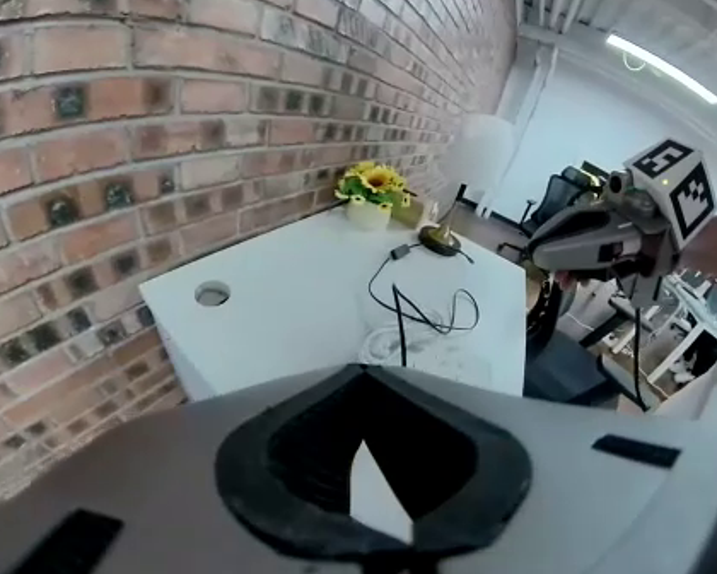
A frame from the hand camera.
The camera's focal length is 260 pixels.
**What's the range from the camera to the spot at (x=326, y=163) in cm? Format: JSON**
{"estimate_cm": 60.5}

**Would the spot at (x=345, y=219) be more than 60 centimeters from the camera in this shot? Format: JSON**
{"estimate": true}

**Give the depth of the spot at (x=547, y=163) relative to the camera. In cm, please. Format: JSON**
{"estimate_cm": 275.4}

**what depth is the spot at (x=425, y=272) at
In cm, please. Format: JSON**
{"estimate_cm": 60.9}

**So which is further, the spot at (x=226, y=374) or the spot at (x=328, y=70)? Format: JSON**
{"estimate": "spot at (x=328, y=70)"}

